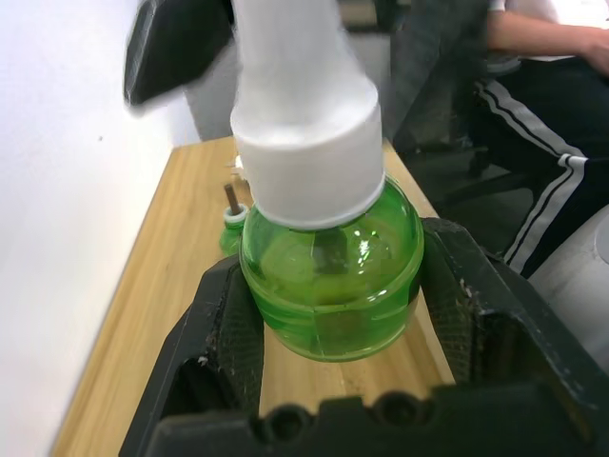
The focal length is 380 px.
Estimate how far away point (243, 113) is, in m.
0.065
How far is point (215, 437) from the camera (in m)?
0.058
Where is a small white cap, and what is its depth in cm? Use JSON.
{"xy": [305, 119], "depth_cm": 6.1}
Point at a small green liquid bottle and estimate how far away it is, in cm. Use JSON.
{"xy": [335, 290], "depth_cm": 7.6}
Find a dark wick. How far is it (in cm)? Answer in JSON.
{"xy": [233, 202], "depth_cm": 29.4}
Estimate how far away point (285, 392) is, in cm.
23.7
